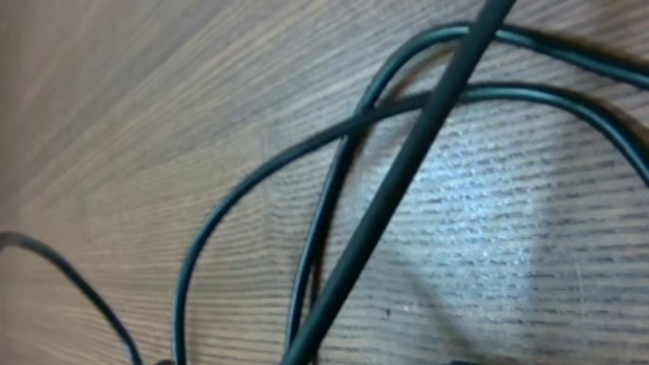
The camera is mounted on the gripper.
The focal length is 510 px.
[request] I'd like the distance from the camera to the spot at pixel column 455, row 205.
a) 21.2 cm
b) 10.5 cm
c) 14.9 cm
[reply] b) 10.5 cm
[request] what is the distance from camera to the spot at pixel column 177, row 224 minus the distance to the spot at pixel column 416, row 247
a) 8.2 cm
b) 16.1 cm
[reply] a) 8.2 cm
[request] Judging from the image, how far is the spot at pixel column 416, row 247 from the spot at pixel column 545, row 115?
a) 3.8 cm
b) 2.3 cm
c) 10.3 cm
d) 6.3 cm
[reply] a) 3.8 cm
